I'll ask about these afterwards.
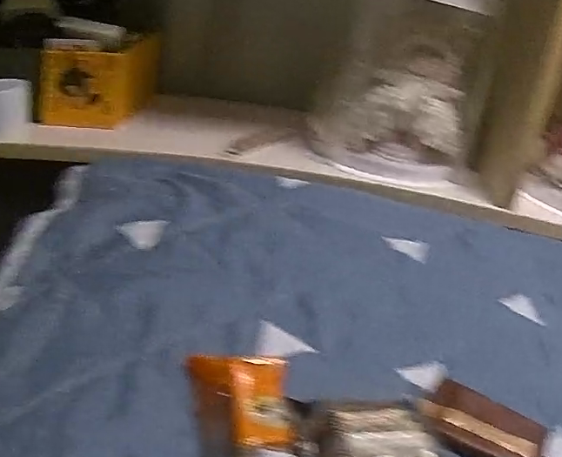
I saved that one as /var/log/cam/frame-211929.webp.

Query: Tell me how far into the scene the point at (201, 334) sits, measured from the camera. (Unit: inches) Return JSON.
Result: {"result_in": 15.8}
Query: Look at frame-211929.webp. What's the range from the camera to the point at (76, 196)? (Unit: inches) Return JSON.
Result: {"result_in": 22.1}
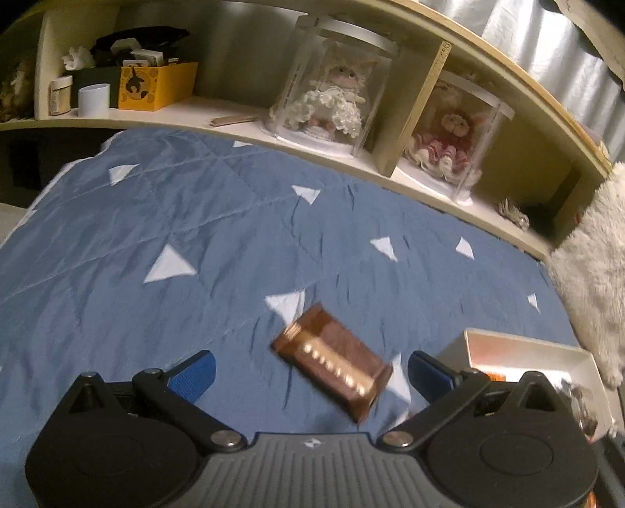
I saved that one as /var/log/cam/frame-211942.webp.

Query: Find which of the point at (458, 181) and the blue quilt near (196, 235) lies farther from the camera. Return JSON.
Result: {"result": "point at (458, 181)"}
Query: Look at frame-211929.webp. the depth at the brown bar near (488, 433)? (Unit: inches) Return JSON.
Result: {"result_in": 14.3}
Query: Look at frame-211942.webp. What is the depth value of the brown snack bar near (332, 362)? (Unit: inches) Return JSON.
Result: {"result_in": 7.9}
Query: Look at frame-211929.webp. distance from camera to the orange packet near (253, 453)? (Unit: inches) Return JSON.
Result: {"result_in": 11.7}
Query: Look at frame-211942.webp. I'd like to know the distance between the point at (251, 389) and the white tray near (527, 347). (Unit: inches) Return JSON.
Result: {"result_in": 11.2}
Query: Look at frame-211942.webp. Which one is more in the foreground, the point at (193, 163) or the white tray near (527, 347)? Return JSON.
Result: {"result": "white tray near (527, 347)"}
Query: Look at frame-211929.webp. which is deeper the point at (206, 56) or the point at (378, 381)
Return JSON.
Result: {"result": "point at (206, 56)"}
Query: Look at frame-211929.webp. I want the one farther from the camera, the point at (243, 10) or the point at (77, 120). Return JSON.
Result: {"result": "point at (243, 10)"}
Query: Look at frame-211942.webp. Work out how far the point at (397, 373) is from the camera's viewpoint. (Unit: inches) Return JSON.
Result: {"result_in": 8.9}
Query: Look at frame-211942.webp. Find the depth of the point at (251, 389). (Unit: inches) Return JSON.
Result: {"result_in": 7.0}
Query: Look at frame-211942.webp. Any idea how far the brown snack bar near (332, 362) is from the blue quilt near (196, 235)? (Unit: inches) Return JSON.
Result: {"result_in": 6.1}
